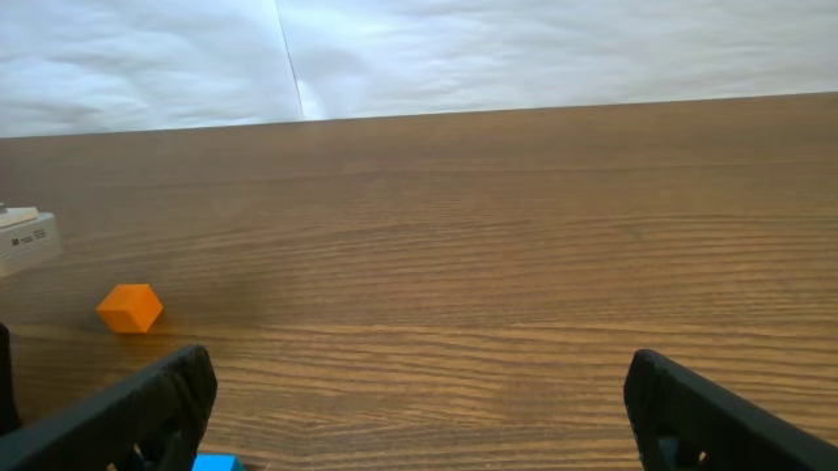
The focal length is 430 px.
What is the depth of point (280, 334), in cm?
30.7
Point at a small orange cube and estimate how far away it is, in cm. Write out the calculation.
Pixel: (128, 308)
Edges: (110, 329), (151, 288)
Size in pixels = √((151 - 110)² + (329 - 288)²) = 58 px
True size ≈ 4.1 cm
Distance from the camera = focal length × true size / size in pixels = 430 × 4.1 / 58 = 30.4 cm
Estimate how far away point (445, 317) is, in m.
0.307
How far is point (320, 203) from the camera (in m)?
0.443
